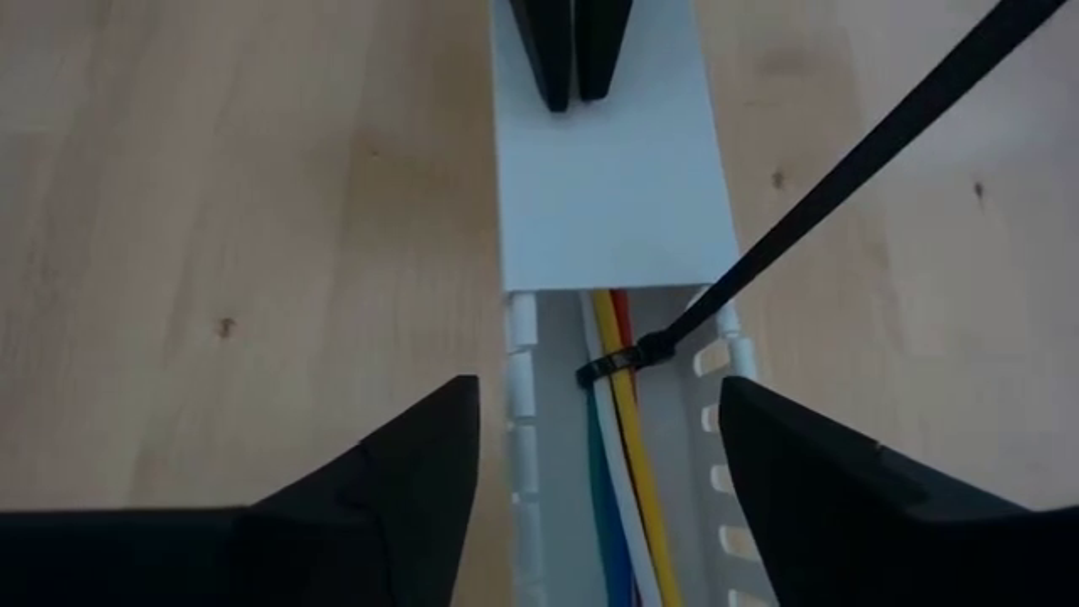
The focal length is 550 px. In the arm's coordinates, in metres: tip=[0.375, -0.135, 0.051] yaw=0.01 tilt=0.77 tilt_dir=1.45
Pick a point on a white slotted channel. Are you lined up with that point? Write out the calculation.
White slotted channel: pixel (531, 420)
Spot straight below the gripper: (566, 431)
Gap right in the picture ≈ -0.012 m
Gap up in the picture ≈ -0.005 m
Picture right, in the arm's axes = (cos(yaw), sin(yaw)) = (cos(0.01), sin(0.01)) = (1.000, 0.010)
Picture up, in the arm's axes = (-sin(yaw), cos(yaw)) = (-0.010, 1.000)
Move = gap right · picture right + gap up · picture up = -0.012 · (1.000, 0.010) + (-0.005) · (-0.010, 1.000) = (-0.012, -0.005) m
New position = tip + move = (0.375, -0.135) + (-0.012, -0.005) = (0.363, -0.140) m
Distance to move = √((-0.012)² + (-0.005)²) = 0.013 m
Lined up (within 0.02 m)? 0.013 < 0.02, so yes
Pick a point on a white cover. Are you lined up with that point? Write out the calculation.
White cover: pixel (609, 186)
Spot straight below the gripper: (566, 431)
Gap right in the picture ≈ 0.002 m
Gap up in the picture ≈ 0.044 m
Picture right, in the arm's axes = (cos(yaw), sin(yaw)) = (cos(0.01), sin(0.01)) = (1.000, 0.010)
Picture up, in the arm's axes = (-sin(yaw), cos(yaw)) = (-0.010, 1.000)
Move = gap right · picture right + gap up · picture up = 0.002 · (1.000, 0.010) + 0.044 · (-0.010, 1.000) = (0.002, 0.044) m
New position = tip + move = (0.375, -0.135) + (0.002, 0.044) = (0.377, -0.091) m
Distance to move = √(0.002² + 0.044²) = 0.044 m
Lined up (within 0.02 m)? 0.044 ≥ 0.02, so no
